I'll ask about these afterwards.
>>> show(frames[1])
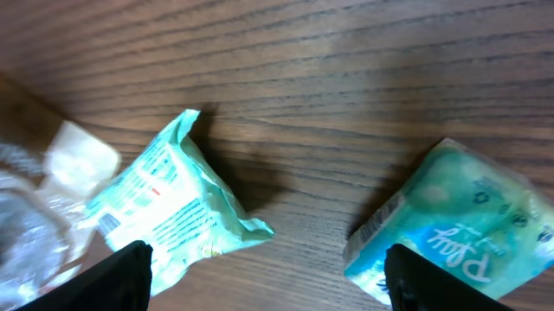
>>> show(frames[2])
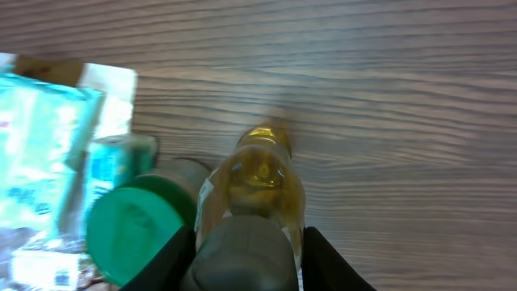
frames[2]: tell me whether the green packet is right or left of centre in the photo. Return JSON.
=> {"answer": "left"}
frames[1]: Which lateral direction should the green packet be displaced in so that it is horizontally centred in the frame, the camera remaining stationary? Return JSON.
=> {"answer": "left"}
